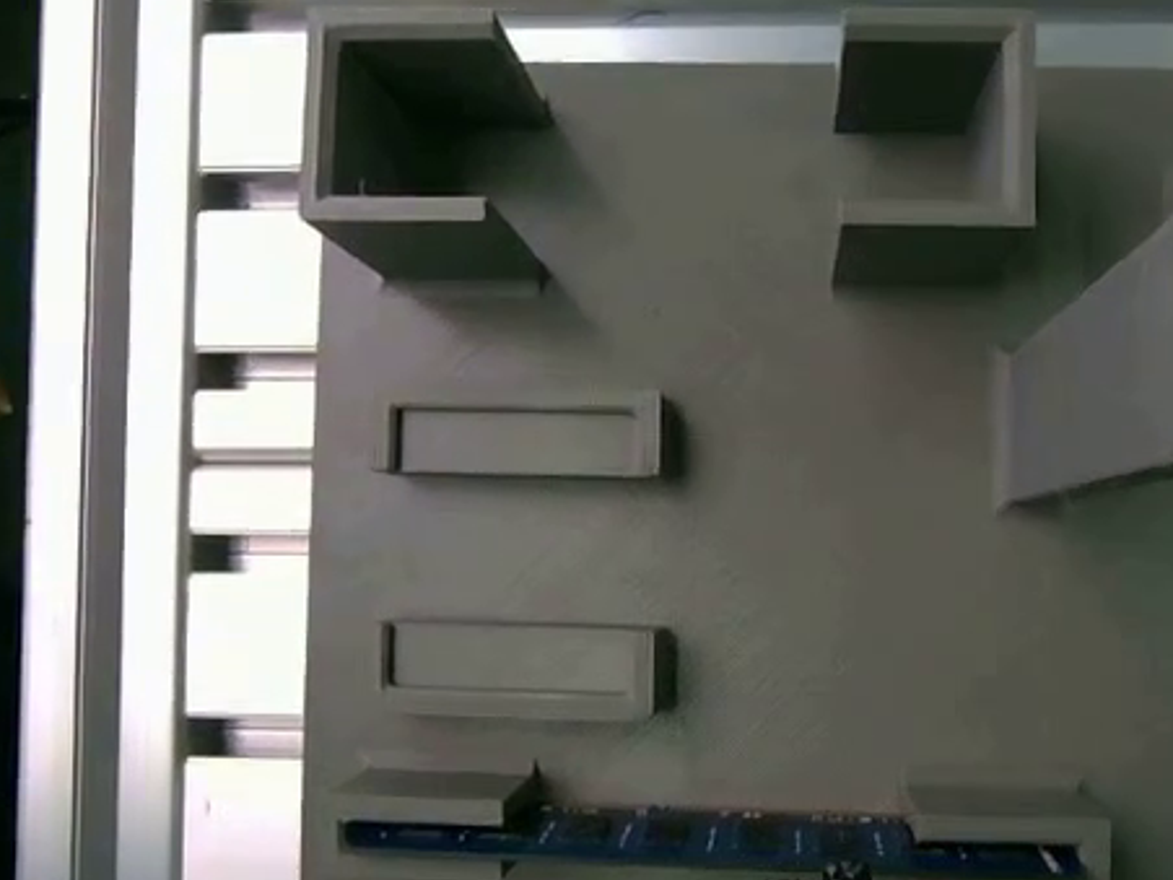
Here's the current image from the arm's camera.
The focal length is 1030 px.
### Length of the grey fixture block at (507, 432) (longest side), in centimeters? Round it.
6

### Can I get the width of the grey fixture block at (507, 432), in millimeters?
16

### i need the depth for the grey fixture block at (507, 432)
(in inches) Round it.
8

